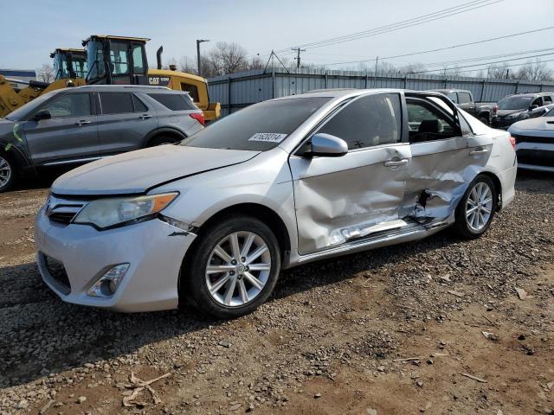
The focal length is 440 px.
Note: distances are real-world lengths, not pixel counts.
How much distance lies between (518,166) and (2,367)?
881 cm

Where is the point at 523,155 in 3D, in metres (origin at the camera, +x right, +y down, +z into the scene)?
(4.73, -1.01, 8.41)

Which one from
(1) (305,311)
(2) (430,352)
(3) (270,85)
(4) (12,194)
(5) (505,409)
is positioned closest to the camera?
(5) (505,409)

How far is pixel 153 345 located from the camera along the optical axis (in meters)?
2.82

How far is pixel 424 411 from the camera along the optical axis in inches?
87.7

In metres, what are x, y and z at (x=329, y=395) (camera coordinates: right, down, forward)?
(0.28, 1.01, 2.35)

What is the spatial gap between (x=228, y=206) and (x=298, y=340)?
100 centimetres

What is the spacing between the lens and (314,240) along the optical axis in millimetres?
3371

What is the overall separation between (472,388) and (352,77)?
908 inches

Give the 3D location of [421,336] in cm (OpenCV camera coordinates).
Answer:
(96, 86, 291)

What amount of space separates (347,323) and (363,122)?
5.71 feet

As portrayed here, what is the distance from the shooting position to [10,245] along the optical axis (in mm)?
4668

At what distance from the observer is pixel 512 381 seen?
245cm

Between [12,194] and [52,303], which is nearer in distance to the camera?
[52,303]

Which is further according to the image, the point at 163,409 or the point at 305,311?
the point at 305,311

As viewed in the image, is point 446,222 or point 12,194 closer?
point 446,222

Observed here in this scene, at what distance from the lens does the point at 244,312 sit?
10.1 feet

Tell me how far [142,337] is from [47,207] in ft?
3.86

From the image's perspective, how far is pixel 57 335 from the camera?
2.89 meters

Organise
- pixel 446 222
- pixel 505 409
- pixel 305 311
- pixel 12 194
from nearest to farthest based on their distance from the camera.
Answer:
pixel 505 409 → pixel 305 311 → pixel 446 222 → pixel 12 194

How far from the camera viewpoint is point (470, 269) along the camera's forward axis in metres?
4.03

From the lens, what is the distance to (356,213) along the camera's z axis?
3643mm

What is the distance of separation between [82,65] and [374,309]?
14.8 meters
